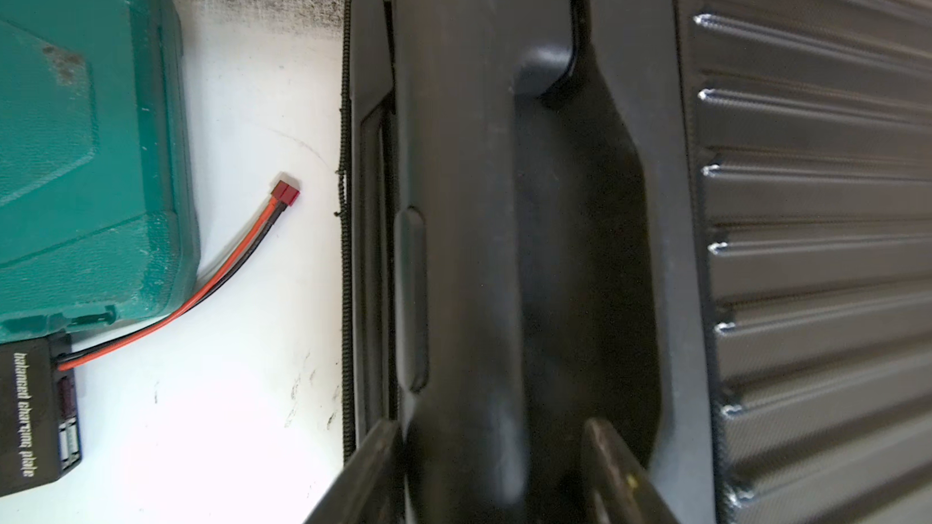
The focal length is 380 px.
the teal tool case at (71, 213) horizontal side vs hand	Left.
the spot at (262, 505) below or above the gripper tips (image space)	Below.
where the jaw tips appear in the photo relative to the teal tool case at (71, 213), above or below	Below.
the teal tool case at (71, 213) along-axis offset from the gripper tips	0.094 metres.
